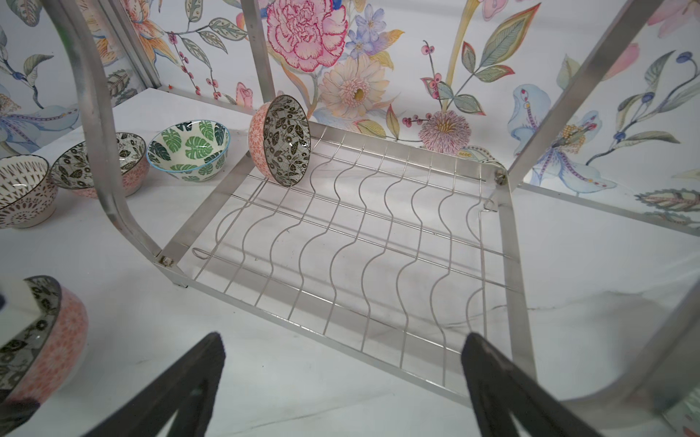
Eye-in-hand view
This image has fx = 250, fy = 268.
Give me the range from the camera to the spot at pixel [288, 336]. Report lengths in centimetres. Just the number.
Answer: 27.5
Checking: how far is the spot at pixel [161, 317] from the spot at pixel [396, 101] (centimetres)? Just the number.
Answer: 47.2
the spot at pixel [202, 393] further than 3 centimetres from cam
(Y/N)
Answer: Y
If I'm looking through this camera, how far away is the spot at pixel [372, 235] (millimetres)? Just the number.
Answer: 347
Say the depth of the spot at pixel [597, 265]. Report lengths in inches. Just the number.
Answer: 13.5
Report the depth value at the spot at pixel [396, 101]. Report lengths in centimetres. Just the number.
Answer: 46.2
